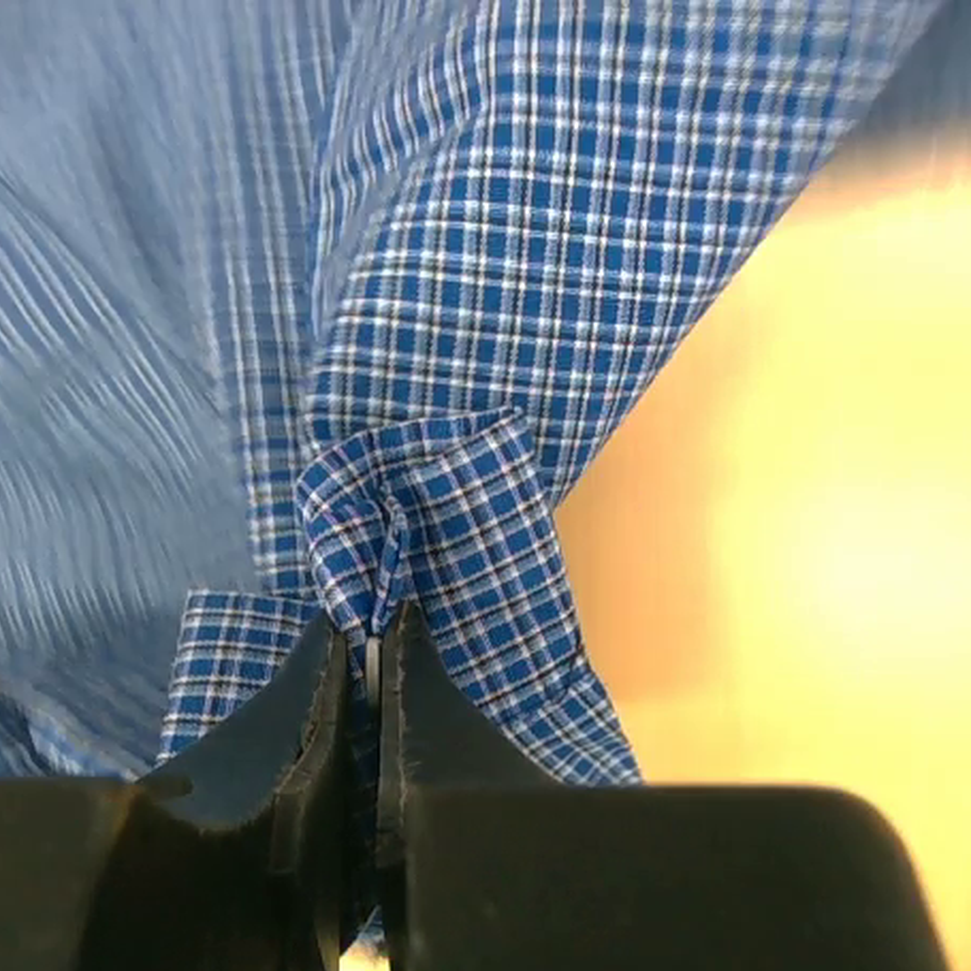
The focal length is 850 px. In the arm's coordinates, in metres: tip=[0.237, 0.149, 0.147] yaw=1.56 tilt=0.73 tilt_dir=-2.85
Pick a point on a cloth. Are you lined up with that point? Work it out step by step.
Cloth: at (511, 190)
Where the gripper would land, going straight down: (490, 510)
Error right in the image ≈ 0.019 m
Error up in the image ≈ 0.078 m
Image right, in the arm's axes = (cos(yaw), sin(yaw)) = (cos(1.56), sin(1.56)) = (0.011, 1.000)
Image up, in the arm's axes = (-sin(yaw), cos(yaw)) = (-1.000, 0.011)
Move = error right × image right + error up × image up = 0.019 × (0.011, 1.000) + 0.078 × (-1.000, 0.011) = (-0.078, 0.020) m
Goal = tip + move = (0.237, 0.149) + (-0.078, 0.020) = (0.159, 0.169) m
Distance to move = √((-0.078)² + 0.020²) = 0.081 m
Lined up (within 0.02 m)? 0.081 ≥ 0.02, so no
